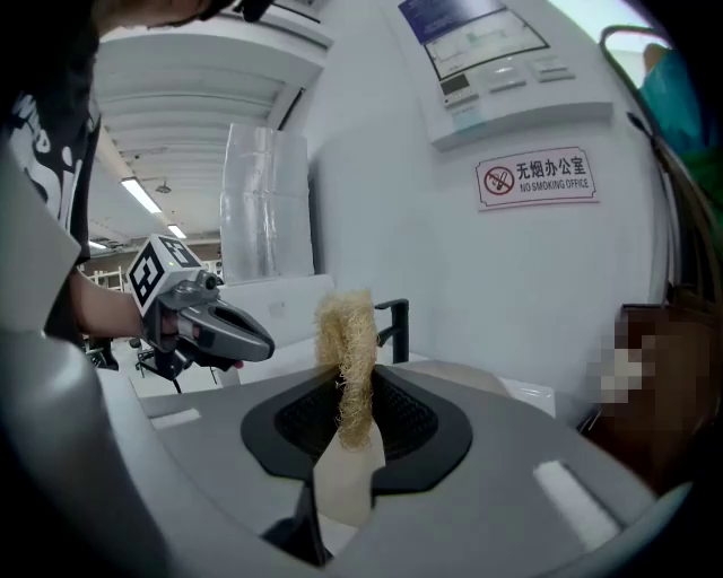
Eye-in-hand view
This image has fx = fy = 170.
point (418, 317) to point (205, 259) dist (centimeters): 290.7
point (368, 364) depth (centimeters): 9.2
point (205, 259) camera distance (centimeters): 194.5
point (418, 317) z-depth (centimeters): 46.4
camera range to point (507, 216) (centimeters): 27.3
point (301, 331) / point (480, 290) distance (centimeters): 60.0
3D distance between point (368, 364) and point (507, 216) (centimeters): 39.0
